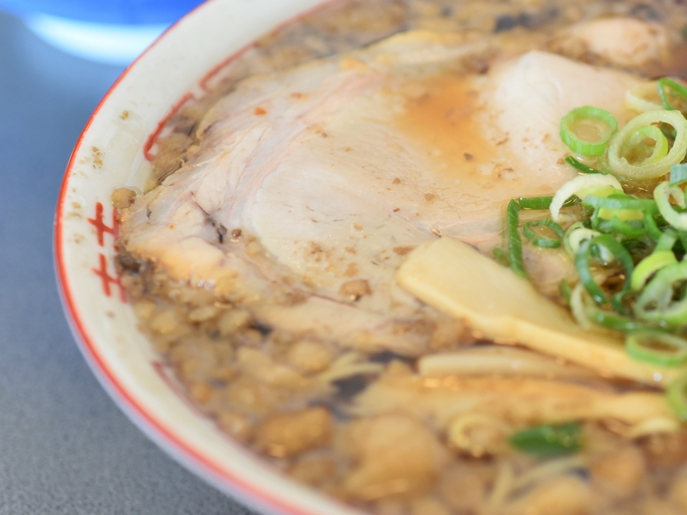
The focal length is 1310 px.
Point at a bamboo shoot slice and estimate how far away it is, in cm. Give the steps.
Position in the image: (512, 308)
Edges: (406, 259), (665, 384)
Apparent size = √((665 − 406)² + (384 − 259)²) = 288 px
Physical size ≈ 4.8 cm
Distance from the camera = focal length × physical size ÷ apparent size = 1310 × 4.8 ÷ 288 = 21.8 cm
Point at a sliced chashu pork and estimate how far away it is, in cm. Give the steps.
Position in the image: (361, 179)
Edges: (143, 259), (625, 74)
Apparent size = √((625 − 143)² + (259 − 74)²) = 516 px
Physical size ≈ 9.6 cm
Distance from the camera = focal length × physical size ÷ apparent size = 1310 × 9.6 ÷ 516 = 24.4 cm
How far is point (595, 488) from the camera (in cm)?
19.6
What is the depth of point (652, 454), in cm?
20.1
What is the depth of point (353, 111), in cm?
25.5
